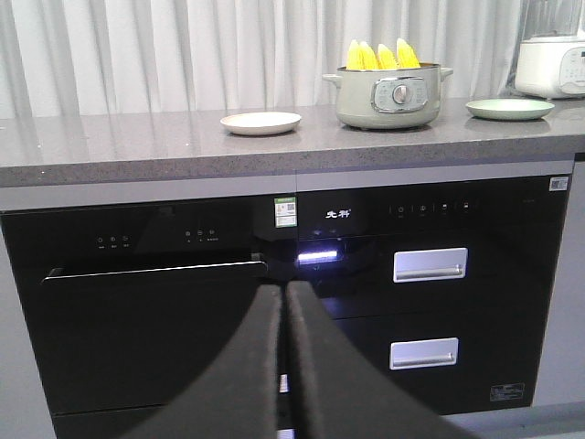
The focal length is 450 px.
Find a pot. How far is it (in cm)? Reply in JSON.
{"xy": [378, 100], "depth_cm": 98.6}
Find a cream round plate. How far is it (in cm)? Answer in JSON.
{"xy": [496, 112], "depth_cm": 107.7}
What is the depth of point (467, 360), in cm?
112.6
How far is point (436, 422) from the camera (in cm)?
6.2
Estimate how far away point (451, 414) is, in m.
1.184
